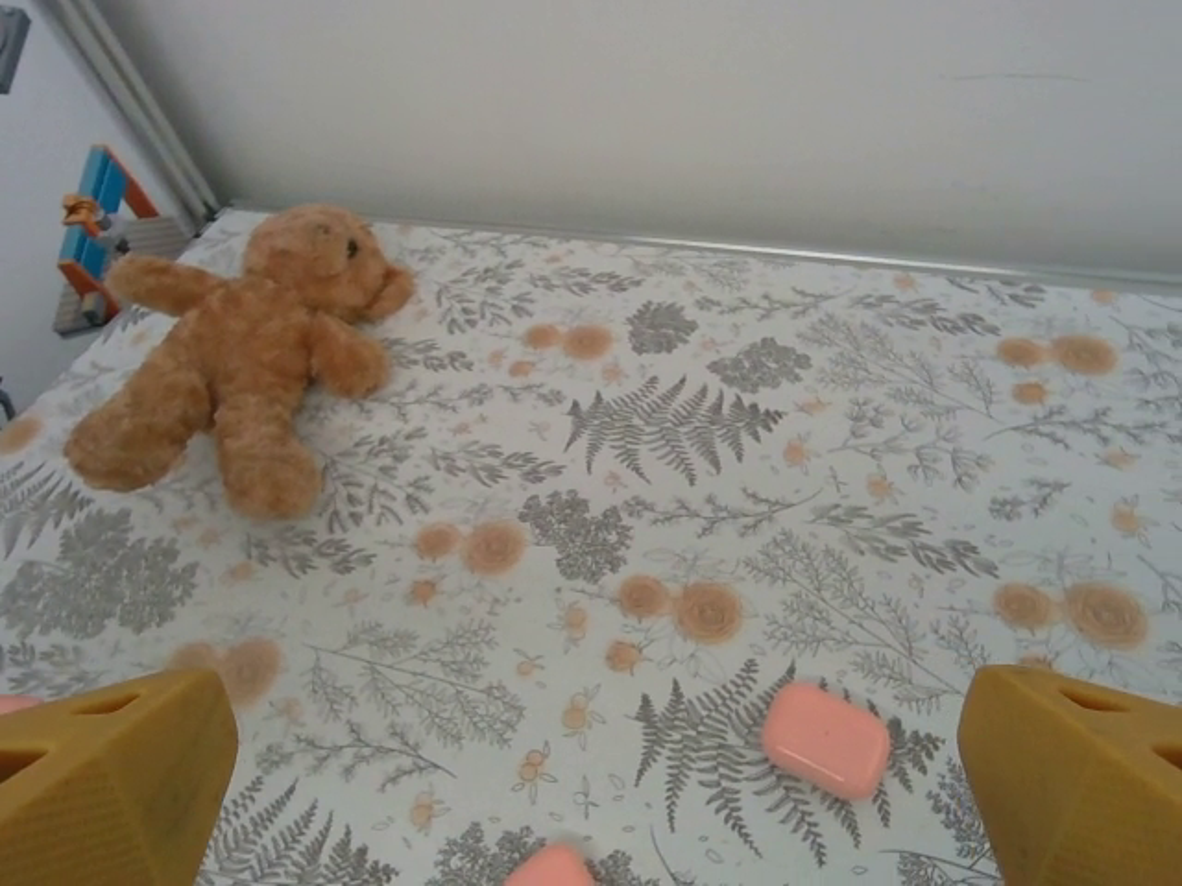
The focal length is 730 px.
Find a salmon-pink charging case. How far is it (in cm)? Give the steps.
Position in the image: (822, 739)
Endpoints: (807, 779), (846, 701)
Span in the image = sqrt((846 - 807)**2 + (779 - 701)**2) = 87 px
True span ~ 4.3 cm
Distance from the camera = focal length * true span / span in the image = 730 * 4.3 / 87 = 36.1 cm
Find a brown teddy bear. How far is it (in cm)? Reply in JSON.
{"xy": [265, 333], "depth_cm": 55.8}
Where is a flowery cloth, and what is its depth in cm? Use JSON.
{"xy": [651, 488], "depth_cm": 49.6}
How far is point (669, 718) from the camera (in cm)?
39.9
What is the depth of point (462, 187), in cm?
75.8
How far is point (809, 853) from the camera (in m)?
0.35
